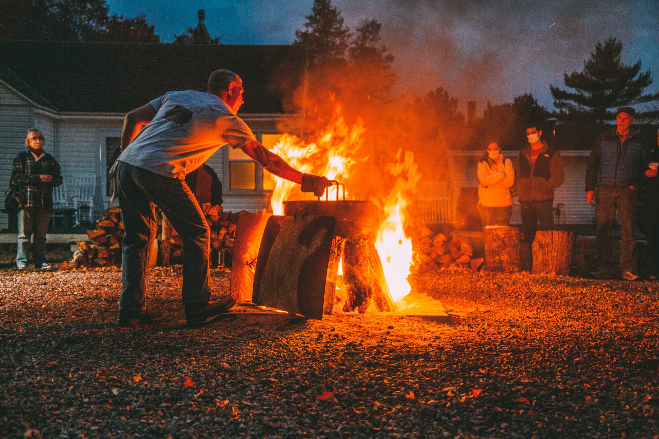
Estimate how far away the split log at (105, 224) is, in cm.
736.3
